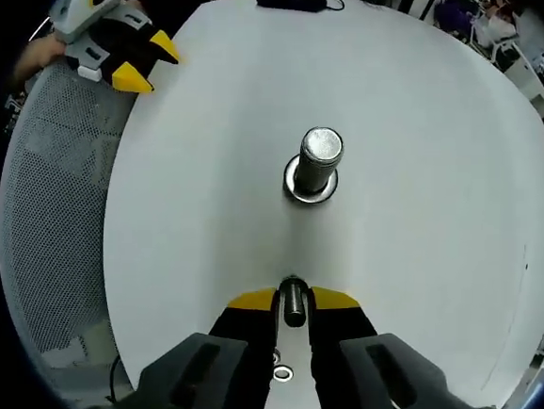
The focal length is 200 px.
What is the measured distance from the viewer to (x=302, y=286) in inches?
5.14

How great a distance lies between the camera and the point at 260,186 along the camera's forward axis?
0.148 m

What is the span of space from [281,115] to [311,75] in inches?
2.30

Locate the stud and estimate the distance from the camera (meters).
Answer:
[321,157], 0.078 meters

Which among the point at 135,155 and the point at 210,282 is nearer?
the point at 210,282

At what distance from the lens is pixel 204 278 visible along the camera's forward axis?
14.1 cm

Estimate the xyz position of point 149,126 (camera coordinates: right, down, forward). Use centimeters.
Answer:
(-13.2, -8.2, 17.1)

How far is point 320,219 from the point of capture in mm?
141

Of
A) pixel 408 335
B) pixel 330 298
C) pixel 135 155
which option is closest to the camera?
pixel 330 298

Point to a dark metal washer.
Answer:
[294, 299]

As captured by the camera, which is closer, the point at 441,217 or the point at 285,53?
the point at 441,217

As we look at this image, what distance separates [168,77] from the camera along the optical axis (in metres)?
0.182

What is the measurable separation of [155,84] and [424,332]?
0.402 metres

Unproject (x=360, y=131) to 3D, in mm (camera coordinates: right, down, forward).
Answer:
(75, -62, 149)

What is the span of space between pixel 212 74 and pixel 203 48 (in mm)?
67

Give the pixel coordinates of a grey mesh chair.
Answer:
[47, 221]

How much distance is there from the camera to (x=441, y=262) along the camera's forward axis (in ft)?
0.407

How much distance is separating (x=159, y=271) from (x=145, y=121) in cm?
15.7

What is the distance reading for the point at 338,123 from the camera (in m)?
0.152

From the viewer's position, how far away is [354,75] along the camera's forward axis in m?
0.160
